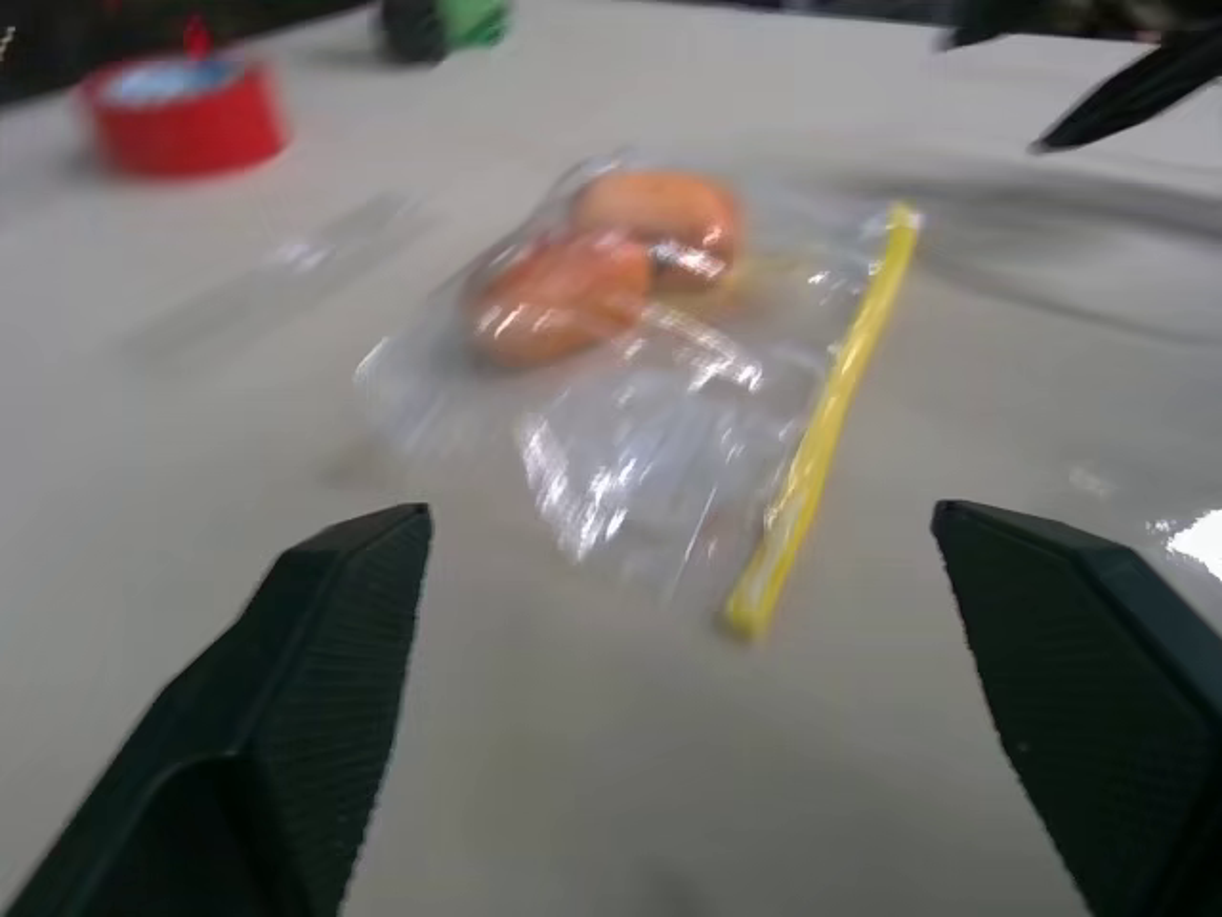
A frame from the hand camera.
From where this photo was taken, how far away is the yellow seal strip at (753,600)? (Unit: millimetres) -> Approximately 191mm.
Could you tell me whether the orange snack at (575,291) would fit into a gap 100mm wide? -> Yes
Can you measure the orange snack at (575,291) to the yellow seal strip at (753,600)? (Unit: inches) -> 5.6in or so.
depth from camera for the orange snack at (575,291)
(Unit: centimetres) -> 28.0cm from the camera.
